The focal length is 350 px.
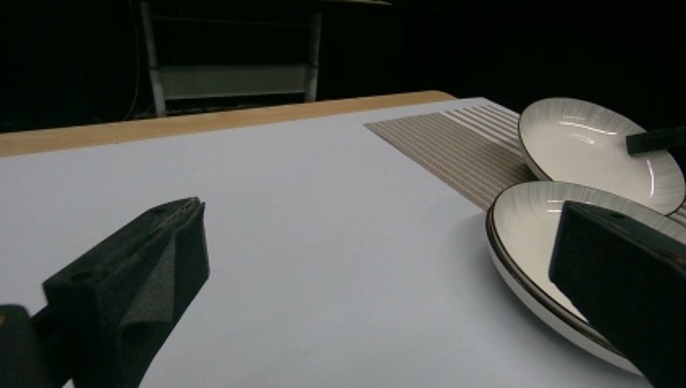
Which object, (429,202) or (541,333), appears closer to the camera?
(541,333)

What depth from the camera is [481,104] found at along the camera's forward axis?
24.39 inches

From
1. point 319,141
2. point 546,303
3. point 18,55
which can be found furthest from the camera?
point 18,55

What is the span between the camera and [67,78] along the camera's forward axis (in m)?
1.273

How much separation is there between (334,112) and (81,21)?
1317mm

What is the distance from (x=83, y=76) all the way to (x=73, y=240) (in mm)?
1398

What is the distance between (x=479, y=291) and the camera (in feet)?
0.834

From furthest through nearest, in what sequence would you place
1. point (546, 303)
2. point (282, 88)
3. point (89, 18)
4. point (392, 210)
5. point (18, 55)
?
point (282, 88) > point (89, 18) > point (18, 55) > point (392, 210) > point (546, 303)

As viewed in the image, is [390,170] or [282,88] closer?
[390,170]

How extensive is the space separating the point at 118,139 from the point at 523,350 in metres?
0.418

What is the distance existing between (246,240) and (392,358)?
0.439ft

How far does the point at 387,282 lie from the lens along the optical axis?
0.819 feet

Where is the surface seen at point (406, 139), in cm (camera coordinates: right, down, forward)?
(8.2, -7.1, 45.4)

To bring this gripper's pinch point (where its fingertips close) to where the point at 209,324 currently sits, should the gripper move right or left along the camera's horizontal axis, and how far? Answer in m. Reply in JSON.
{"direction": "left", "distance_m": 0.087}

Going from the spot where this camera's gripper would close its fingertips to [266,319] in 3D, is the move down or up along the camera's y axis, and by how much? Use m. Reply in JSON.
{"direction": "down", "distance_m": 0.068}

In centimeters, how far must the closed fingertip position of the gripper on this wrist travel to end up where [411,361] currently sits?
12.8

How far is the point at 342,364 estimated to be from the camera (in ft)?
0.636

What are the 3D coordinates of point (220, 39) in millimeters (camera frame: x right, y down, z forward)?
(-553, -700, 1577)

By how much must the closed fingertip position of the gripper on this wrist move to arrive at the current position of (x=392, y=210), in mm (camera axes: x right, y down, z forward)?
(35, 8, 209)

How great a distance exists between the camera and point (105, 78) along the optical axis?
1.450m

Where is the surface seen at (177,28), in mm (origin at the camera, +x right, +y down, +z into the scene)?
(-703, -703, 1474)

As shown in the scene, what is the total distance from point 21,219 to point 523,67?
1.146 m

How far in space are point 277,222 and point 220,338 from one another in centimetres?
10.9

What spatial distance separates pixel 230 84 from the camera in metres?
1.651

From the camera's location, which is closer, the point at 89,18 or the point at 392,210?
the point at 392,210

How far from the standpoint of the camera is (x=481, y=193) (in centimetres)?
37.1

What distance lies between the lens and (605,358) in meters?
0.195
